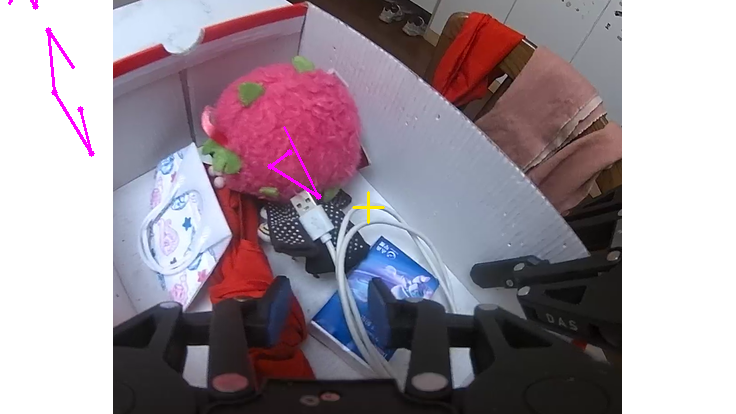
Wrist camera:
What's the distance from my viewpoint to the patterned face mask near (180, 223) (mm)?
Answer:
~184 mm.
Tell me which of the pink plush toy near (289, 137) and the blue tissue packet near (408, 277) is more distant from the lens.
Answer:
The blue tissue packet.
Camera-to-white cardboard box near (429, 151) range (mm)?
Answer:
~203 mm.
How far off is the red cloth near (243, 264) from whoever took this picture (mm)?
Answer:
~162 mm.
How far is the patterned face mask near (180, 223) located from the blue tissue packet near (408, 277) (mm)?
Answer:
~142 mm.
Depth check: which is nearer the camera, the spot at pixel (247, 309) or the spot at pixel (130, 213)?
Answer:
The spot at pixel (247, 309).
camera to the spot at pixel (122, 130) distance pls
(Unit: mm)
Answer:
~168 mm.
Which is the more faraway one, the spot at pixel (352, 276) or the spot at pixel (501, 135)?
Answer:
The spot at pixel (501, 135).
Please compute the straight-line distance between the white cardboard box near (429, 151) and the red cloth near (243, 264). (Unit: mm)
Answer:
~125 mm.
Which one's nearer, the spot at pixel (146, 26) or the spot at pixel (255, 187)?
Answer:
The spot at pixel (255, 187).
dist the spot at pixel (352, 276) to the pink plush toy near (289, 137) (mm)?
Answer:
~81 mm.
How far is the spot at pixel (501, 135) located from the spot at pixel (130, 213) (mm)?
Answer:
~544 mm.
